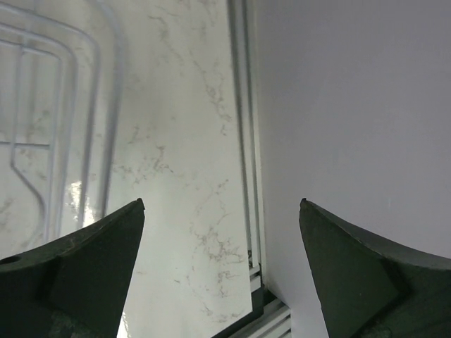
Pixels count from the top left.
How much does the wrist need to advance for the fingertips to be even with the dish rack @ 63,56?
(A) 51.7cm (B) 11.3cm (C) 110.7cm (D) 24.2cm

(B)

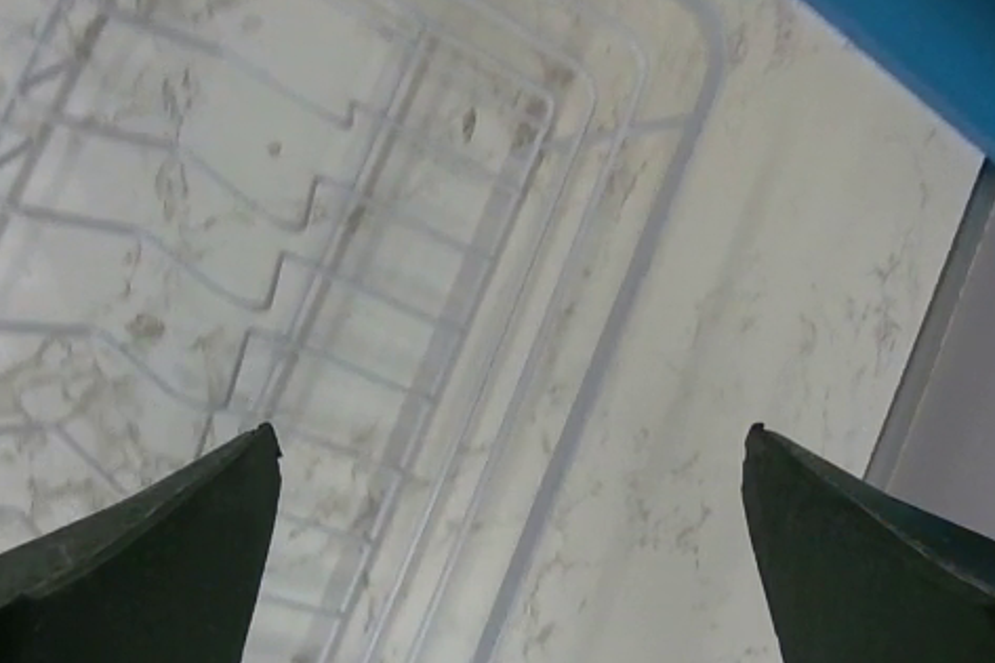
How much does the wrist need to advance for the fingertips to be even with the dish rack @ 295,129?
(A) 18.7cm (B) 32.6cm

(A)

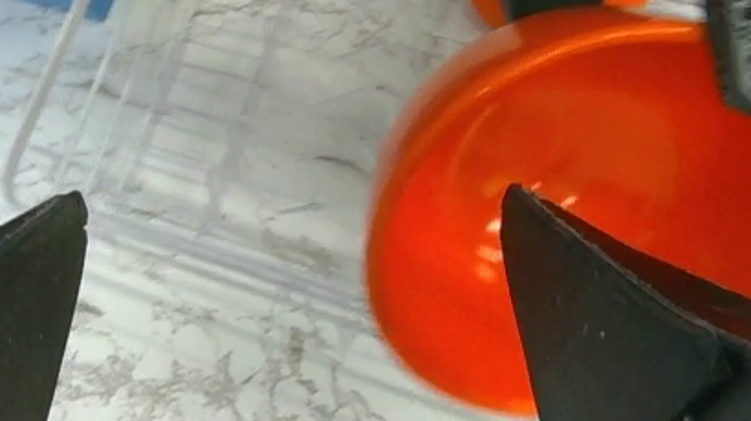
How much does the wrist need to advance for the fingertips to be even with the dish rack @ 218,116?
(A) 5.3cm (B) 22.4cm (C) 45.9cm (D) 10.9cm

(B)

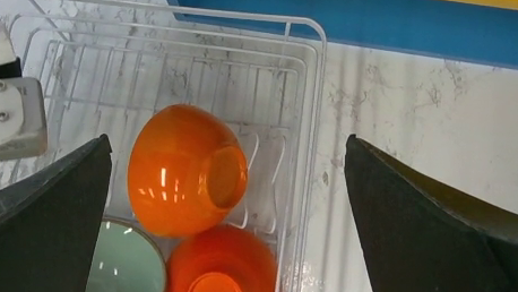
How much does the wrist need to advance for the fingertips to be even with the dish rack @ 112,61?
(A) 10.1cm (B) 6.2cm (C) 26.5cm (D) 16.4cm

(C)

